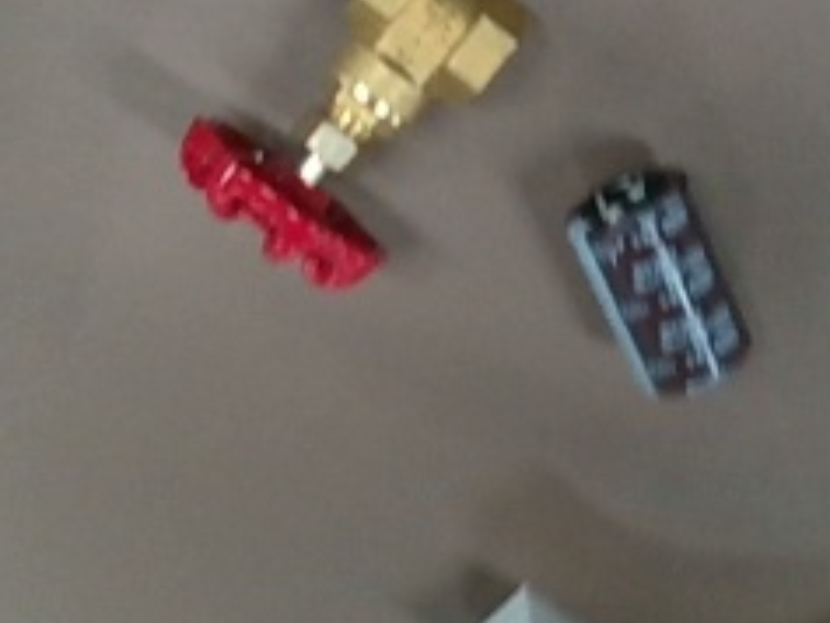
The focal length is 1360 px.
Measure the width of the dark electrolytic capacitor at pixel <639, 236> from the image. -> Probably around 2.7 cm.
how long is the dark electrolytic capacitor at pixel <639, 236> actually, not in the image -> About 5.3 cm.
